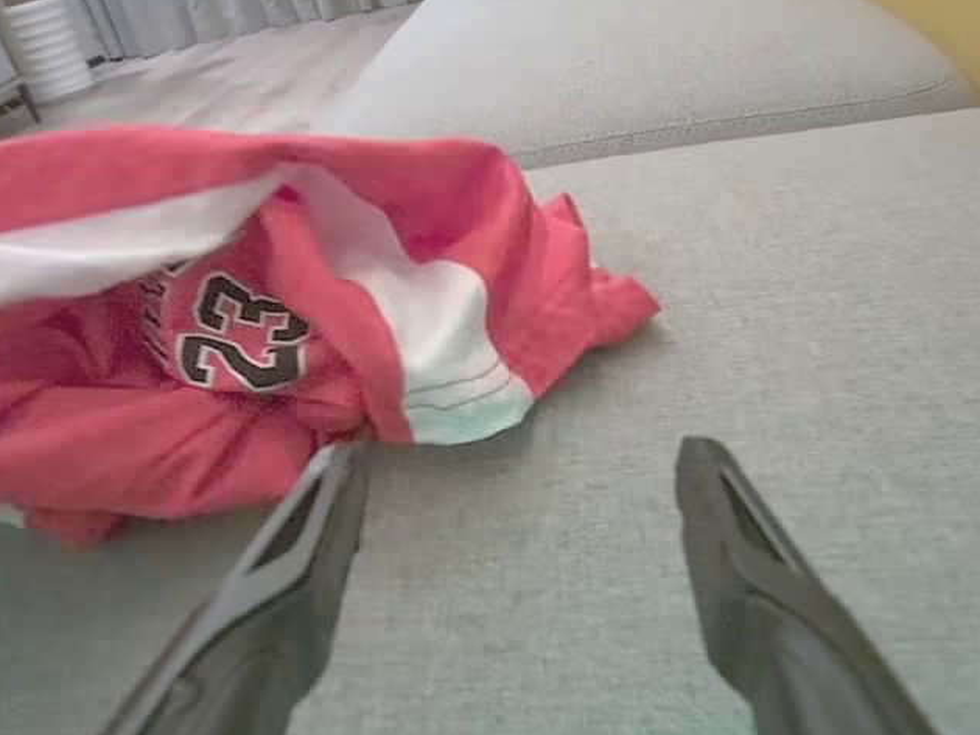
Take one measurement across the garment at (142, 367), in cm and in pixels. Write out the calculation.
Real size ≈ 9.7 cm
Edge pixels: (88, 131), (178, 519)
Size in the image = √((178 - 88)² + (519 - 131)²) = 398 px
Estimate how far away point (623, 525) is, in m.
0.19
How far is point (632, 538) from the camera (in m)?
0.19
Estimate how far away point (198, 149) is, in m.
0.18
